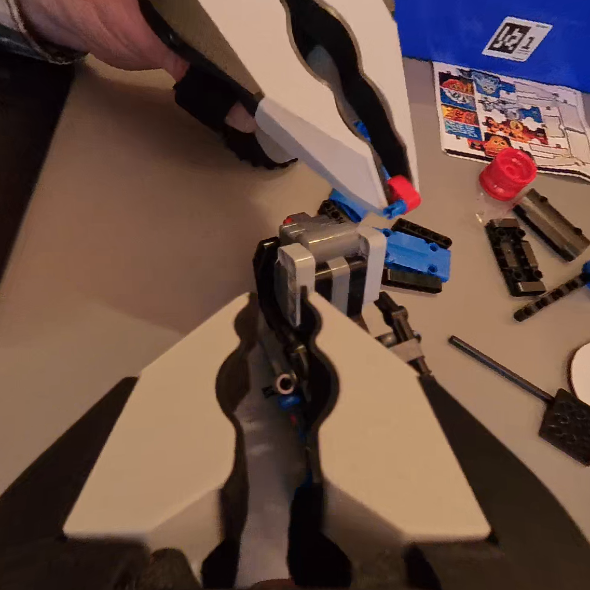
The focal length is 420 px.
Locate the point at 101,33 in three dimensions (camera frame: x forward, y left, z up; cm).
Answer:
(19.8, 8.8, 11.5)

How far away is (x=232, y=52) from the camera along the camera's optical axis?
15.2cm

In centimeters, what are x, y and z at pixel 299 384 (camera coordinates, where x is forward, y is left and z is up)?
(16.0, -0.2, -3.6)

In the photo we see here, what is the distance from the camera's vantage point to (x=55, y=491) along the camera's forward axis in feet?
0.21

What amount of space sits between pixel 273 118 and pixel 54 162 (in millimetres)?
156

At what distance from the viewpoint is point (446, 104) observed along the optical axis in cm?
35.4

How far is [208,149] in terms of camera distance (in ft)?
0.90

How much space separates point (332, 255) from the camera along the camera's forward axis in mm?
166

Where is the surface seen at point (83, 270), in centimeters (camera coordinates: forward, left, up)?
(21.7, 11.1, 1.1)

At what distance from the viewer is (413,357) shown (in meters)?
0.17

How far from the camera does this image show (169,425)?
7.8cm

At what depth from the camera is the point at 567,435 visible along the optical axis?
0.24 m

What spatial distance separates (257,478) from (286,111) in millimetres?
157

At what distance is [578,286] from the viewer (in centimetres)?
28.7
